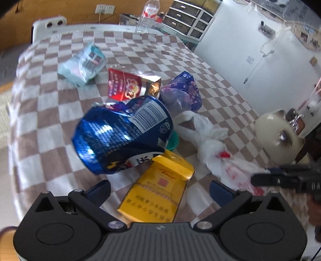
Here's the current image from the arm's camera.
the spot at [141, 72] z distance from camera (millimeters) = 203
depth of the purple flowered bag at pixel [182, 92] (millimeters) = 219
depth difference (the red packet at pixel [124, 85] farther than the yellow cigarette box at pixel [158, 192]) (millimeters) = 69
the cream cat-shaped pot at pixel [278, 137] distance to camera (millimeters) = 308
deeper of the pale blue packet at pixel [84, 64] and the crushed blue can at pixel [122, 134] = pale blue packet
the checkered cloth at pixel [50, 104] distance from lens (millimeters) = 184
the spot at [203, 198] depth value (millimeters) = 195
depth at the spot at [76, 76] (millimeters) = 221
